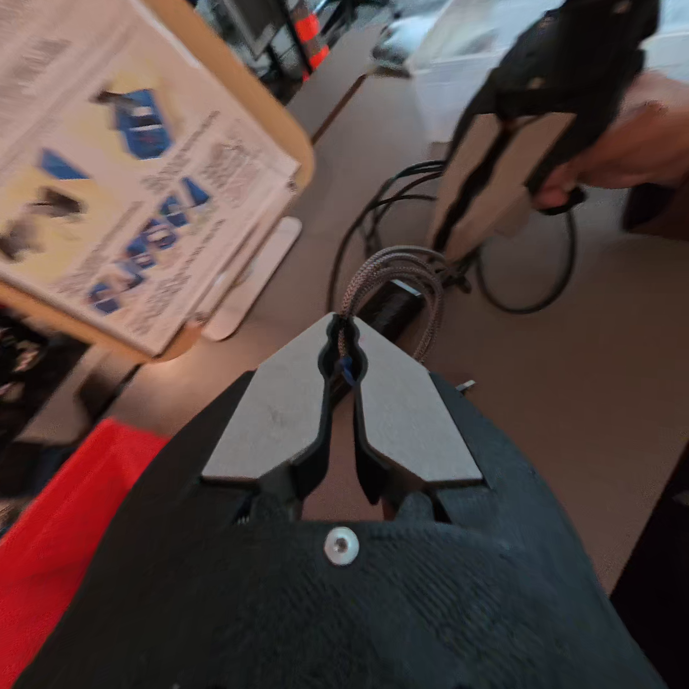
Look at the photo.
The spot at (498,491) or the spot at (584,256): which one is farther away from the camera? Probably the spot at (584,256).
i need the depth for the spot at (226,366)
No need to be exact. Depth: 40 cm.
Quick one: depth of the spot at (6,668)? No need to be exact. Roughly 25 cm from the viewpoint.
